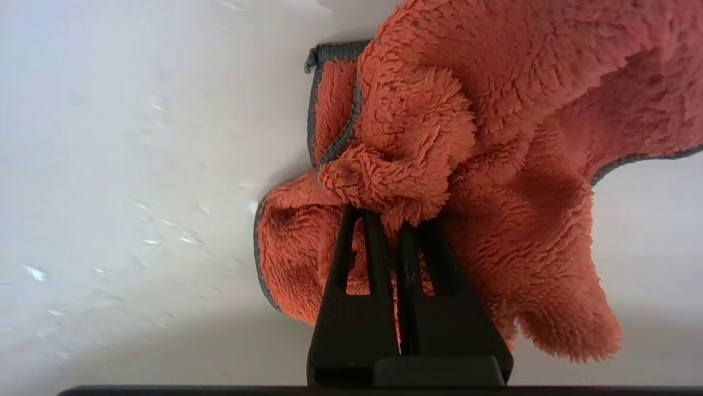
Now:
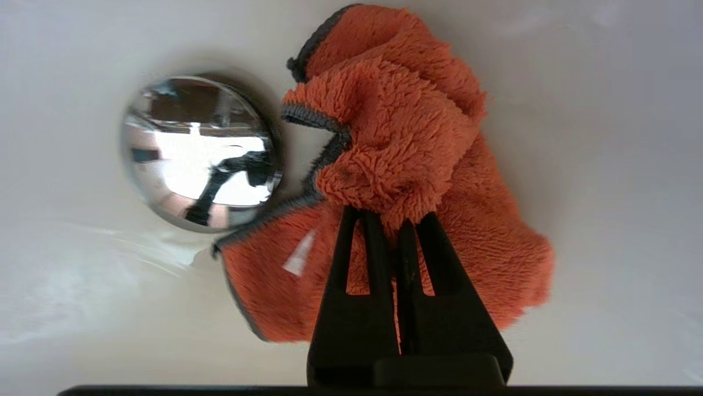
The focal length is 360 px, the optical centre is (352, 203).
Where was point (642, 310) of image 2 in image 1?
out of view
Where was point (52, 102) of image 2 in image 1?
out of view
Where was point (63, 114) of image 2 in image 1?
out of view
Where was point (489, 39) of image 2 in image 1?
out of view
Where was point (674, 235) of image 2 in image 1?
out of view
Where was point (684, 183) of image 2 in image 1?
out of view
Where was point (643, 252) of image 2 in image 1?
out of view
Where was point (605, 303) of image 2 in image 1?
out of view
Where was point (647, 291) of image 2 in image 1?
out of view
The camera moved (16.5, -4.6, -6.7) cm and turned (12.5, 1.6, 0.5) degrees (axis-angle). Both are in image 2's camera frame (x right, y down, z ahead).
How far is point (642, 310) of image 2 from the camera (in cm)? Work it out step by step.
Same point in image 1: out of view, so can't triangulate
Depth ≈ 15.9 cm
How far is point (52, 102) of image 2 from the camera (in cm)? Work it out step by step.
Same point in image 1: out of view, so can't triangulate
Depth ≈ 17.2 cm
